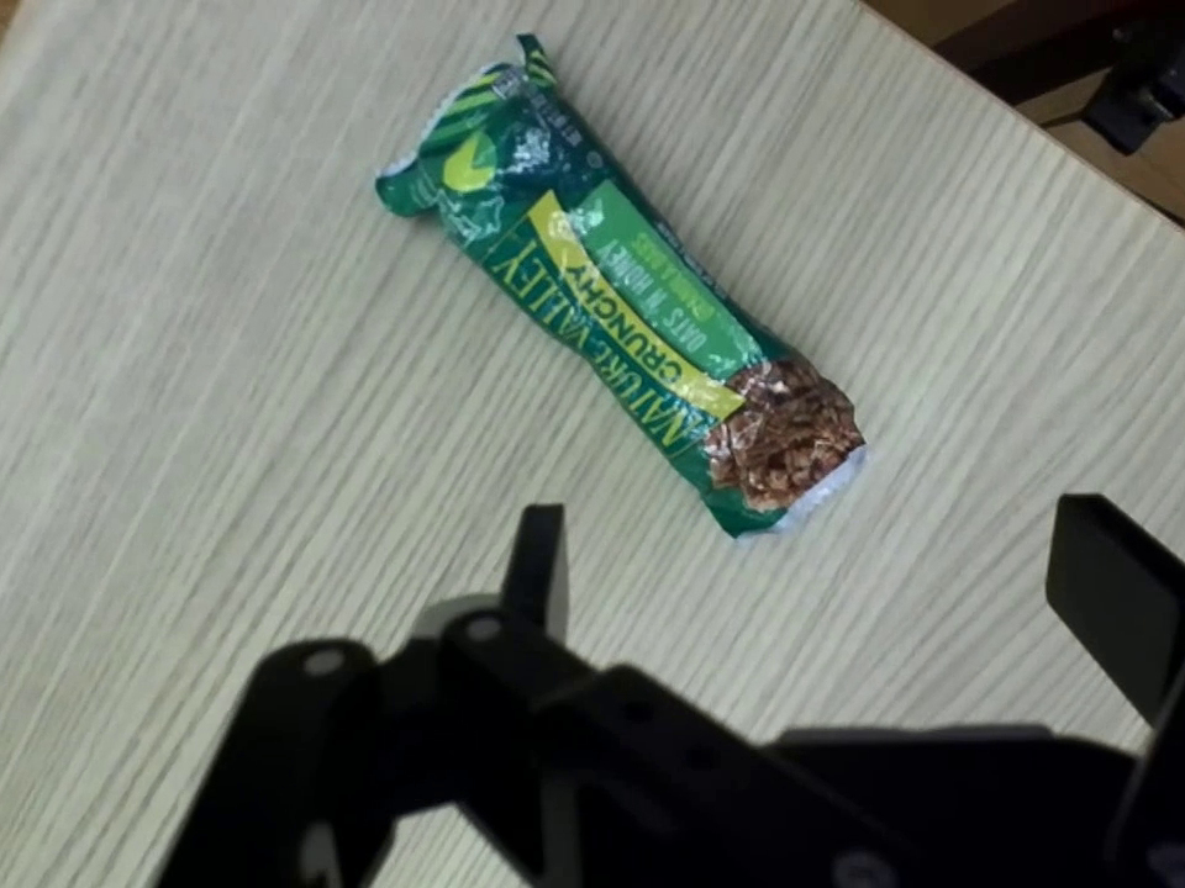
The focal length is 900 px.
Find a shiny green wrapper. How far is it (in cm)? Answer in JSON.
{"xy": [503, 172], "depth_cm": 19.9}
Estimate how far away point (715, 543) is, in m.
0.249
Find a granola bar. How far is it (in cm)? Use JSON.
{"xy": [621, 297], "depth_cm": 20.4}
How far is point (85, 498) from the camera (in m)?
0.232
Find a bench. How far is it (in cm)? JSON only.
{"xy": [212, 492], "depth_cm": 23.4}
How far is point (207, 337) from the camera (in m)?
0.226
